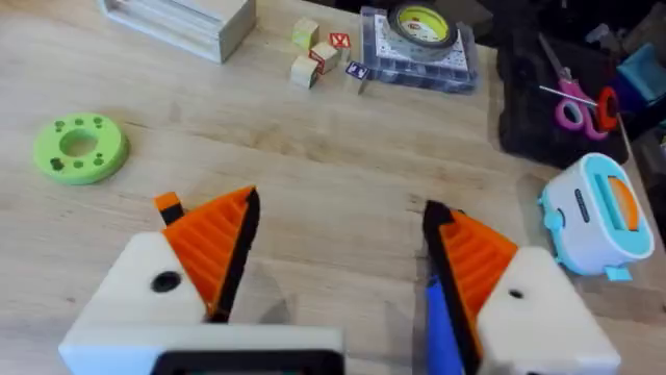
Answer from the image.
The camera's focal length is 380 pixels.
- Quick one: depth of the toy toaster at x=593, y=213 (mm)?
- 430 mm
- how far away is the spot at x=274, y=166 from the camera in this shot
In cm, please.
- 47.9 cm
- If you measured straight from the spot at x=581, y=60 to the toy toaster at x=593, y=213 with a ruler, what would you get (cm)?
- 31.1 cm
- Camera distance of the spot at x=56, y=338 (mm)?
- 347 mm
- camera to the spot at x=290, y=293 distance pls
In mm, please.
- 408 mm
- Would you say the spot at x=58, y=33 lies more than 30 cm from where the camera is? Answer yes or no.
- yes
